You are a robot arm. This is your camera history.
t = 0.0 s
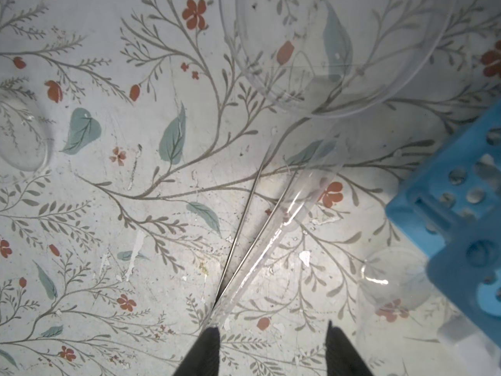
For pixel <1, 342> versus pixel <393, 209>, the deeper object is pixel <1, 342>.
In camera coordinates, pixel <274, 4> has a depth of 12 cm.
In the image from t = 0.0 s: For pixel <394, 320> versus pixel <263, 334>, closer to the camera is pixel <394, 320>.
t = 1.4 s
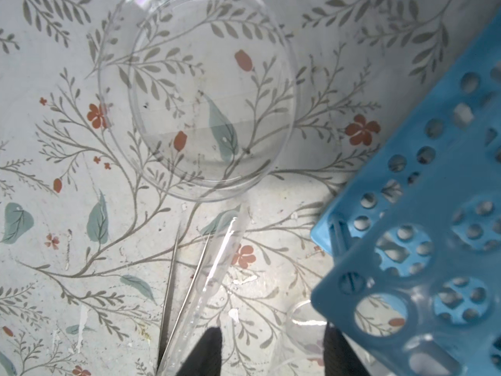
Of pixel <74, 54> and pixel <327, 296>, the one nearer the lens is pixel <327, 296>.
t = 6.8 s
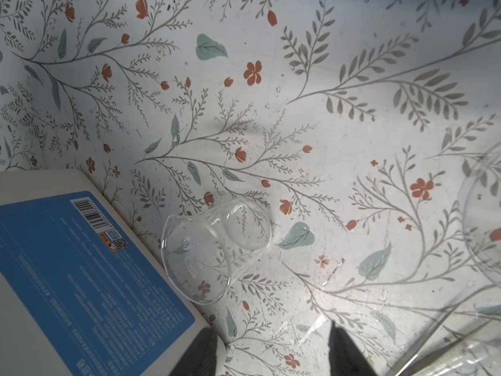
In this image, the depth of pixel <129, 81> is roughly 27 cm.
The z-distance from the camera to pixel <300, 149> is 19 cm.
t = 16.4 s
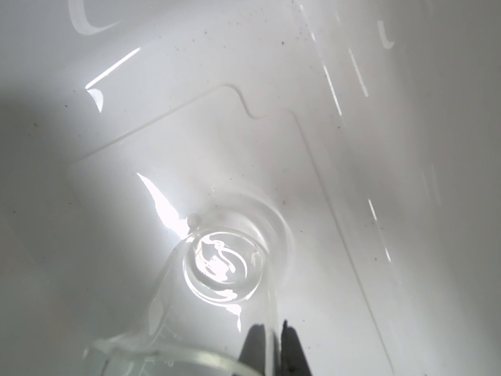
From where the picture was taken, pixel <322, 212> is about 14 cm away.
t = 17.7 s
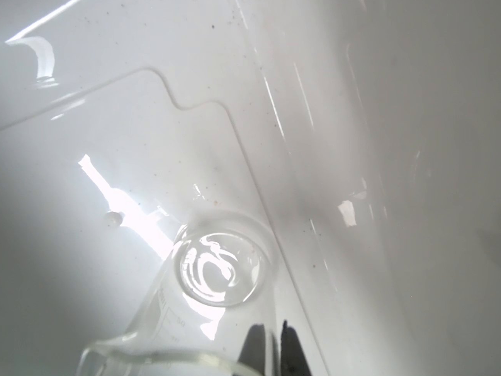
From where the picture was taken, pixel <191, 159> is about 12 cm away.
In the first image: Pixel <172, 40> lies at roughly 14 cm from the camera.
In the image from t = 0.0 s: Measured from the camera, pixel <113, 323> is 21 cm away.
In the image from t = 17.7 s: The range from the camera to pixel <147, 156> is 12 cm.
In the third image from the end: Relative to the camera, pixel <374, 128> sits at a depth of 17 cm.
